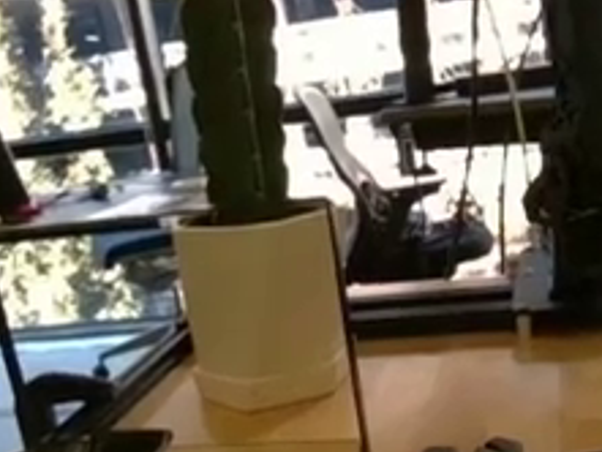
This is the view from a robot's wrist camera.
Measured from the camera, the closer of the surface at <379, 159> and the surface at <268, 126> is the surface at <268, 126>.
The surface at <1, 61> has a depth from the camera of 3420 mm.
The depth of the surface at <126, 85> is 3350 mm.
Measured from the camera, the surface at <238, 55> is 613 mm away.
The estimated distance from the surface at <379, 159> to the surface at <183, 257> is 2145 mm.
